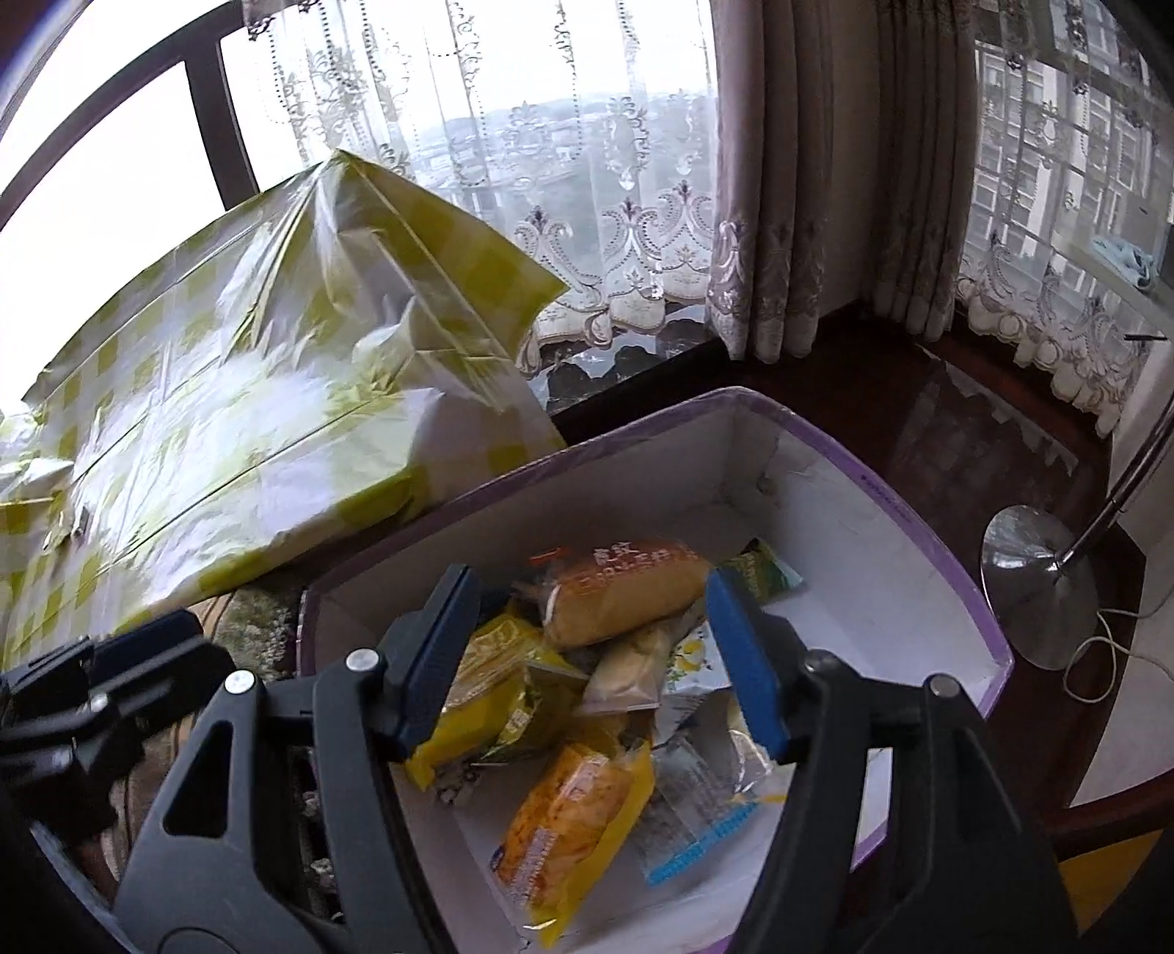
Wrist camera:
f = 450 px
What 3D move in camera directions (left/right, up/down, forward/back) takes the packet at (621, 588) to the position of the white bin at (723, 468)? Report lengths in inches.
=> right 3.1, up 2.7, forward 2.7
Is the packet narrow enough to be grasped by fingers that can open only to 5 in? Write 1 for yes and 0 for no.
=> 1
